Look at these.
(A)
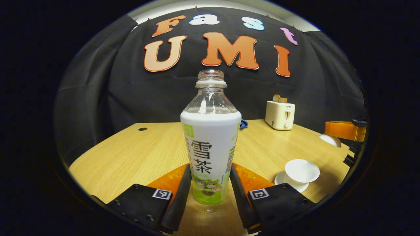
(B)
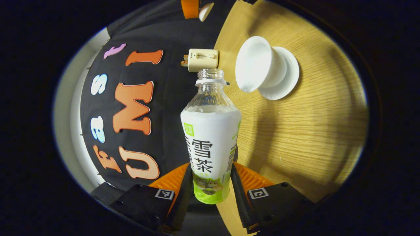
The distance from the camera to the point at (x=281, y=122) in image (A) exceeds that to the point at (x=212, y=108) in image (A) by 36.8cm.
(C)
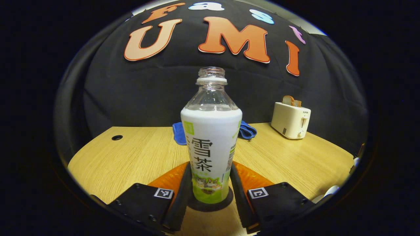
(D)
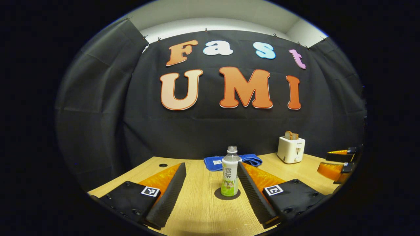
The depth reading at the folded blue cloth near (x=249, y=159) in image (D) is 49.9cm.
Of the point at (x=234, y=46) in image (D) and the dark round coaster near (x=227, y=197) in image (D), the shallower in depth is the dark round coaster near (x=227, y=197) in image (D).
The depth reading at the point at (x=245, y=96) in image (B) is 22.8cm.
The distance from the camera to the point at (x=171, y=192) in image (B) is 6.4cm.
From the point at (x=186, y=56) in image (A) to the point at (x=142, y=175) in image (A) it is 66.4cm.
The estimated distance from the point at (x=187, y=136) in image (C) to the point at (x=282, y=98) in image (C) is 63.0cm.
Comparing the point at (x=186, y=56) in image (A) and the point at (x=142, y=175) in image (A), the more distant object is the point at (x=186, y=56) in image (A).
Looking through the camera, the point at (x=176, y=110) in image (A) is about 62.0cm away.
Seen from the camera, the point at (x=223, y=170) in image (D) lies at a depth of 26.5cm.
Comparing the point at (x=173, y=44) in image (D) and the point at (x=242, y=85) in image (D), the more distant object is the point at (x=173, y=44) in image (D).
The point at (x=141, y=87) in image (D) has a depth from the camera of 67.3cm.
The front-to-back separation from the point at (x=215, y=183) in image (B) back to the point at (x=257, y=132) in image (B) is 8.0cm.
